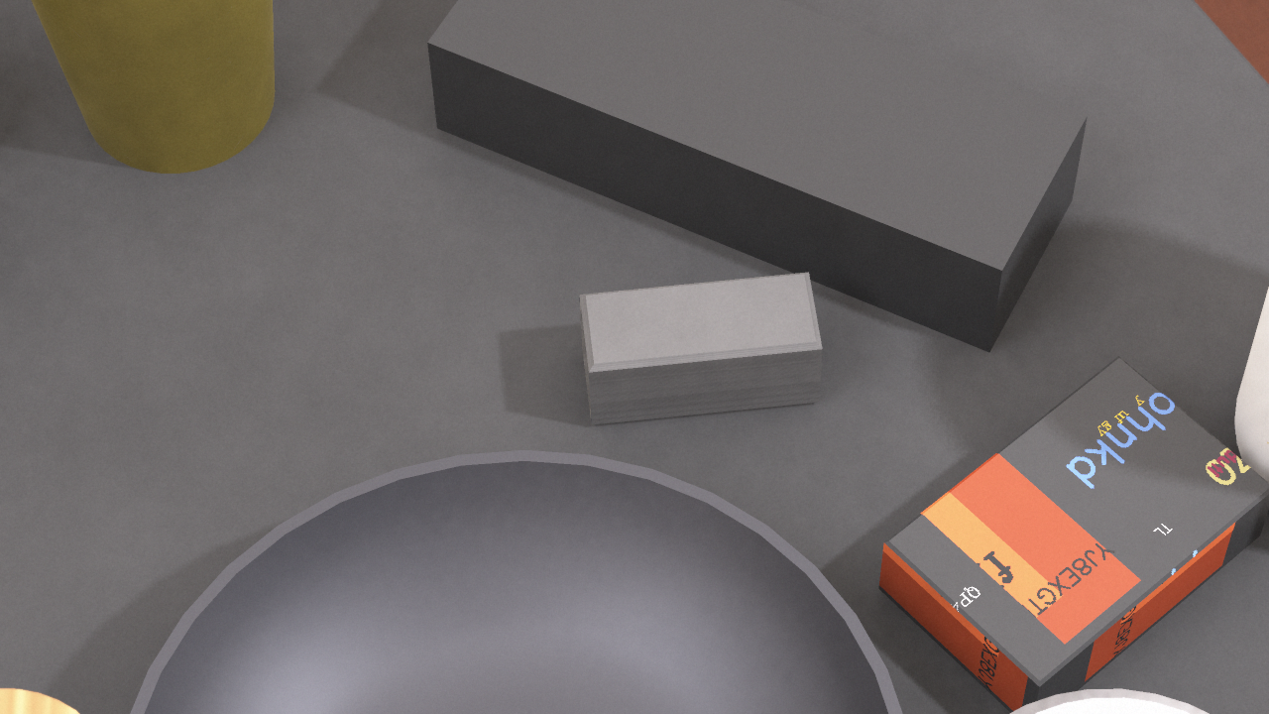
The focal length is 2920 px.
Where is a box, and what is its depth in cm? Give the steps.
Position in the image: (1074, 538)
Edges: (942, 648), (1203, 428)
Size in pixels = sqrt((1203 - 942)^2 + (648 - 428)^2) = 341 px
Actual size: about 8.1 cm
Distance from the camera = focal length * actual size / size in pixels = 2920 * 8.1 / 341 = 69.4 cm
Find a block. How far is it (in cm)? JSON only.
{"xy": [776, 141], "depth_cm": 72.6}
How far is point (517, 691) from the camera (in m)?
0.68
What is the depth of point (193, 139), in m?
0.76
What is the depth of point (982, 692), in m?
0.68
